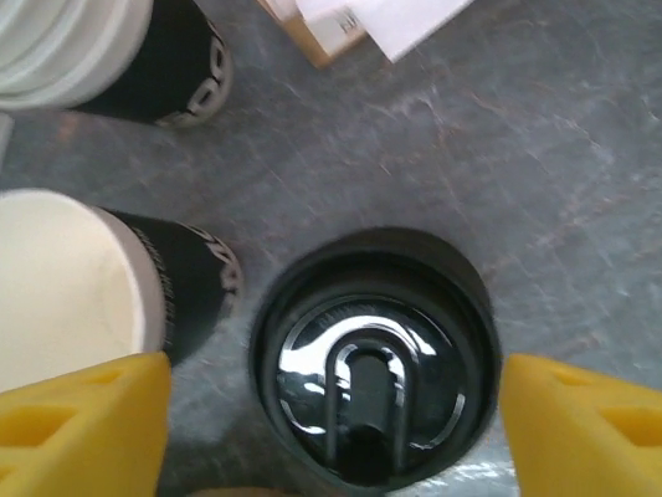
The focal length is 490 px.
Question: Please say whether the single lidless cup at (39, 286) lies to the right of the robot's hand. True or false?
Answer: false

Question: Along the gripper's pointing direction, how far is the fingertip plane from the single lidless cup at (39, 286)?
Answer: 9.0 centimeters

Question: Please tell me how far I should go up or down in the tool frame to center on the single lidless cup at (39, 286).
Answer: 4.6 centimeters down

